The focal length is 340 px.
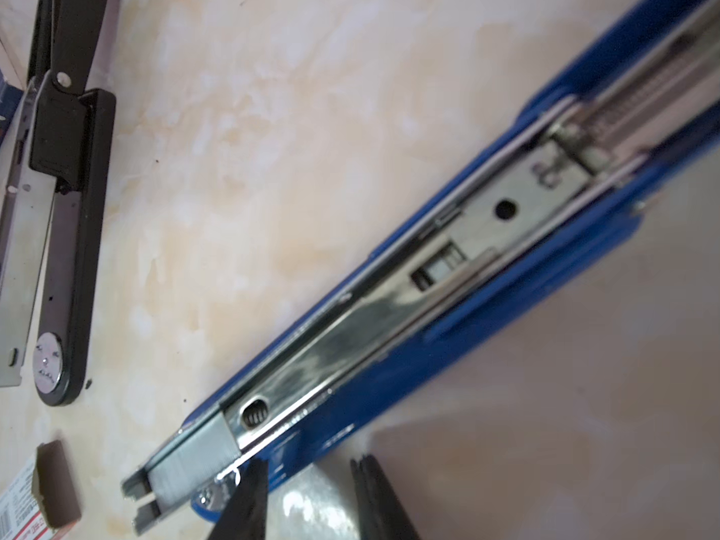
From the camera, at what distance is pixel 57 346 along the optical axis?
14.8 centimetres

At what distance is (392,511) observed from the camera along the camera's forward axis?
72 millimetres

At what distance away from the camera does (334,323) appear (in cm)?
7.9

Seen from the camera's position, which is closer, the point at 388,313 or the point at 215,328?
the point at 388,313

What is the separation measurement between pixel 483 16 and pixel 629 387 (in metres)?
0.093

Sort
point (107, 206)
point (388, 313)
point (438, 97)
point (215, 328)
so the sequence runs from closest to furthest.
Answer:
point (388, 313), point (438, 97), point (215, 328), point (107, 206)

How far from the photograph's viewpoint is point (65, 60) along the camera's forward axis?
14.5 centimetres

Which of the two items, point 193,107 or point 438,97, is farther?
point 193,107

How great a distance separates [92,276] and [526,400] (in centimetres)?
18.9

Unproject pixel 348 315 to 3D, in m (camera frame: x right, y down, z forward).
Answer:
(-0.003, 0.010, 0.078)

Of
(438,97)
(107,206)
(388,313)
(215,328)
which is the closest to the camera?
(388,313)

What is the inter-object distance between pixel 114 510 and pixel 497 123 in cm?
20.3

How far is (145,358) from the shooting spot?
5.36 inches

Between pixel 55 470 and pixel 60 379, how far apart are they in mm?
45

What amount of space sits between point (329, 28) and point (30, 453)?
252 mm

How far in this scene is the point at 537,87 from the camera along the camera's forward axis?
0.306 feet

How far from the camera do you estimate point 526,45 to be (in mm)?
95

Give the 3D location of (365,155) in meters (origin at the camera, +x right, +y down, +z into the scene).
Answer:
(0.001, -0.033, 0.108)

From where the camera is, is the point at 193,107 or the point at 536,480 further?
the point at 193,107

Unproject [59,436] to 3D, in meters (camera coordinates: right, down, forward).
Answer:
(-0.158, 0.082, 0.155)

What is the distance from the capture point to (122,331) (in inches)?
5.67

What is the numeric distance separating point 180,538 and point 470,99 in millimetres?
173

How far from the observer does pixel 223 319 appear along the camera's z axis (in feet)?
0.402
